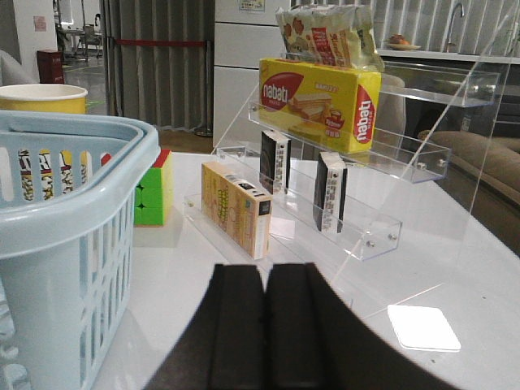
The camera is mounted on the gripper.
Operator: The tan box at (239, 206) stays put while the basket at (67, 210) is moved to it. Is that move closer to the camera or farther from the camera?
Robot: farther
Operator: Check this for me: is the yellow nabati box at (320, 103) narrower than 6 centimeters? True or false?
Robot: false
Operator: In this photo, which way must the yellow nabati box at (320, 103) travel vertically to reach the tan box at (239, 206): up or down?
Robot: down
